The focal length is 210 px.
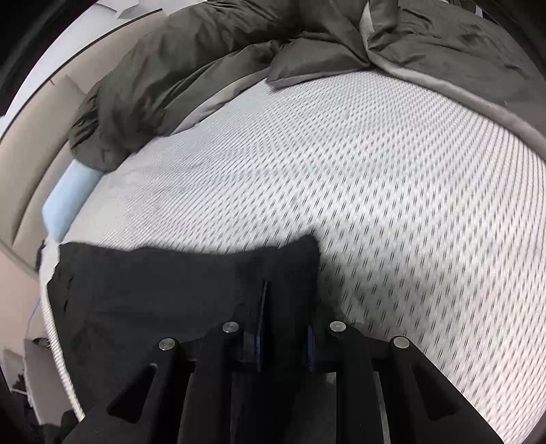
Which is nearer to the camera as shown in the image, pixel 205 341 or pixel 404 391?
pixel 404 391

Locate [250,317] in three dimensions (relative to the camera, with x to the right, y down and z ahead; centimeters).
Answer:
(-1.3, 3.6, 8.3)

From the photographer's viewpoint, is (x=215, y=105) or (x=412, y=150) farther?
(x=215, y=105)

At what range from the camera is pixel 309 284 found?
12.6 centimetres

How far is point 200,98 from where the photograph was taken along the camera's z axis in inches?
14.17

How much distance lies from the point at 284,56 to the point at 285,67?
37 millimetres

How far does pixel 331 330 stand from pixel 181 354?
0.06m

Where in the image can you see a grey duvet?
(239, 51)

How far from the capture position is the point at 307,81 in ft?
0.95

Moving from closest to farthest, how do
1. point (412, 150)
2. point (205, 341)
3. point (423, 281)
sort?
1. point (205, 341)
2. point (423, 281)
3. point (412, 150)

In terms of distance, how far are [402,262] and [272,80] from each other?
35.2cm

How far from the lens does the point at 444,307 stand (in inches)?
3.50

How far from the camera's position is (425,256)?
109 mm

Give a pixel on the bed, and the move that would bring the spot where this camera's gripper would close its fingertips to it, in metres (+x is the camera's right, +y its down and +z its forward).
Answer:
(392, 191), offset (0.084, -0.067, 0.010)

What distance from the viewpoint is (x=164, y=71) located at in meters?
0.31

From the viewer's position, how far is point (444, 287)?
3.72 inches

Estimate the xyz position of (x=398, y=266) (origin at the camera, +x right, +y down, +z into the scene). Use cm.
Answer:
(7.3, 2.2, 11.3)

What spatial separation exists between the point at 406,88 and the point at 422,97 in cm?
3.1

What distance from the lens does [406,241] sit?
0.388 feet
